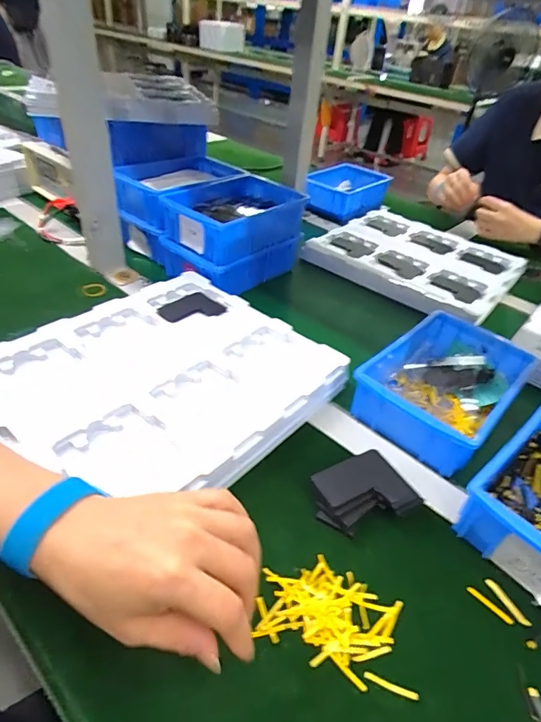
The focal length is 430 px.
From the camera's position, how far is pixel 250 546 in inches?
10.53

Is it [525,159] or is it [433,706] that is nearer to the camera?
[433,706]

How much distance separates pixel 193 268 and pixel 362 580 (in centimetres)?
45.4

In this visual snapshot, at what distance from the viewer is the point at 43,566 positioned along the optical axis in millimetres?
229

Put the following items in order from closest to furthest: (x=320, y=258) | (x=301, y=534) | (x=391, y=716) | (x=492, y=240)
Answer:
1. (x=391, y=716)
2. (x=301, y=534)
3. (x=320, y=258)
4. (x=492, y=240)

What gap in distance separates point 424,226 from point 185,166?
48.9 centimetres

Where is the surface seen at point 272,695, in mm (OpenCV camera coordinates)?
(1, 214, 275)

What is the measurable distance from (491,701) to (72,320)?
50.9 cm

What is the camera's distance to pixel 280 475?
1.359ft

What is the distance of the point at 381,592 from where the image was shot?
33.5cm

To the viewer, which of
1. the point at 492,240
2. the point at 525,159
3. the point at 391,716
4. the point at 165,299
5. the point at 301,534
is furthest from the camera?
the point at 525,159

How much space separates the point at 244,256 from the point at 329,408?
264 millimetres

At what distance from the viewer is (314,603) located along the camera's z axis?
0.320 metres

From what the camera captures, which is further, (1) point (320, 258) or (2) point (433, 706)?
(1) point (320, 258)

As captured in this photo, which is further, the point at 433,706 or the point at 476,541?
the point at 476,541

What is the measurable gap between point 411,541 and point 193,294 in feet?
1.312

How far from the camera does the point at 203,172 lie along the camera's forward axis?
2.519ft

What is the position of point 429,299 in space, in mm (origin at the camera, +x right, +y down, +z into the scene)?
(247, -95, 672)

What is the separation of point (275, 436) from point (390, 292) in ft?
1.222

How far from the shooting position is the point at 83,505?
0.828ft

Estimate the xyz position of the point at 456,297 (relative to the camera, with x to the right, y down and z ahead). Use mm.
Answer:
(294, -101, 683)

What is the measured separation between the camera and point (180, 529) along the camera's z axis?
24.1 cm

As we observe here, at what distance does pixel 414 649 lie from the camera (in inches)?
12.08
